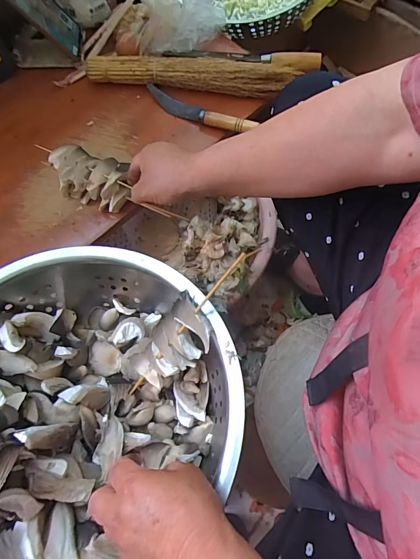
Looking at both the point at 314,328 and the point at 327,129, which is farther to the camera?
the point at 314,328

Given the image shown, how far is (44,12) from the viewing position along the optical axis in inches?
22.94

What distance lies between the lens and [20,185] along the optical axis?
0.58m

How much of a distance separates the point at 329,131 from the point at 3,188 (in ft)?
1.68

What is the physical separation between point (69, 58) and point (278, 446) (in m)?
0.71

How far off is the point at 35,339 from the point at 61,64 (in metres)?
0.49

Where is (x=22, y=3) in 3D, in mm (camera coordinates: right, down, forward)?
(-284, -421, 546)

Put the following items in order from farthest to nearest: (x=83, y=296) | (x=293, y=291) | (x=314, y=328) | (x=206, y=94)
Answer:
1. (x=293, y=291)
2. (x=206, y=94)
3. (x=314, y=328)
4. (x=83, y=296)

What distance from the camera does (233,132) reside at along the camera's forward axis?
1.941 feet

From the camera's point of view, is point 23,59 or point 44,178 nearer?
point 44,178

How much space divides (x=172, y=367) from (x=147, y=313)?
0.369ft

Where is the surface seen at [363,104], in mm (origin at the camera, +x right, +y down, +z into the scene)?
(123, -139, 277)

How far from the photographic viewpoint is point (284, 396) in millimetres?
512

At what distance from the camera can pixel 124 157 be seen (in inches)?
23.54

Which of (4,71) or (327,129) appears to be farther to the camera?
(4,71)

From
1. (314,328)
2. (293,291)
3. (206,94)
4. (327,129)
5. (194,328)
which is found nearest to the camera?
(327,129)

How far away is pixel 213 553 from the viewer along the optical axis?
257 millimetres

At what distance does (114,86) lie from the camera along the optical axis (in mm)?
634

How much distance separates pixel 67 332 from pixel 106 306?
5.9 cm

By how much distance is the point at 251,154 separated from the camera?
0.35 metres

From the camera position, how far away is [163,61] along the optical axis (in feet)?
1.96

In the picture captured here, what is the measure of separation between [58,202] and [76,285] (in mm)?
158

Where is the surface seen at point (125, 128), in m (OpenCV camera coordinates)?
(-0.143, -0.259, 0.613)
